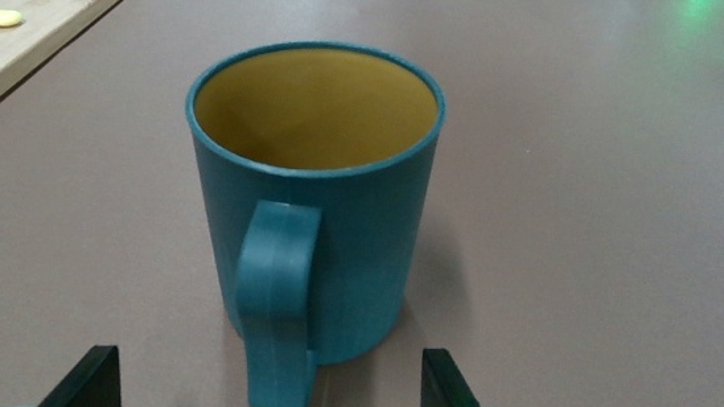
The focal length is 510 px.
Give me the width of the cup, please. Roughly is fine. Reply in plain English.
7 centimeters, roughly.
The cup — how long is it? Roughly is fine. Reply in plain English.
It measures roughly 12 centimeters.
